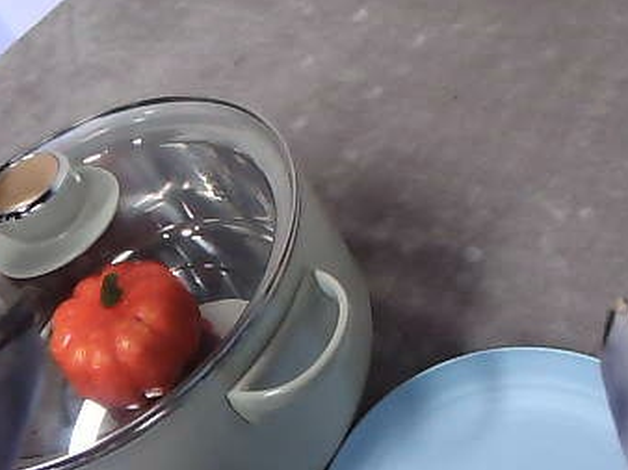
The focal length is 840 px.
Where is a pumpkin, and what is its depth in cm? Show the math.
Location: (125, 329)
Endpoints: (65, 375), (188, 294)
Size in the image = √((188 − 65)² + (375 − 294)²) = 147 px
Real size ≈ 7.4 cm
Depth = focal length × real size ÷ size in the image = 840 × 7.4 ÷ 147 = 42.3 cm
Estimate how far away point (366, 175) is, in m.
0.595
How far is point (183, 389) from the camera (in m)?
0.346
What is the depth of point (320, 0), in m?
0.780
